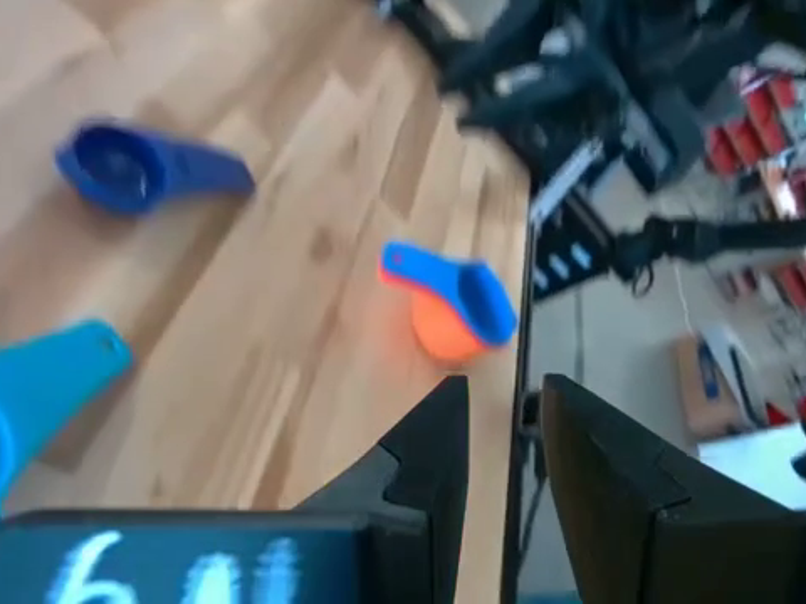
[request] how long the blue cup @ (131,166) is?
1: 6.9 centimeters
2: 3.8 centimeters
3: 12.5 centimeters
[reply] 3
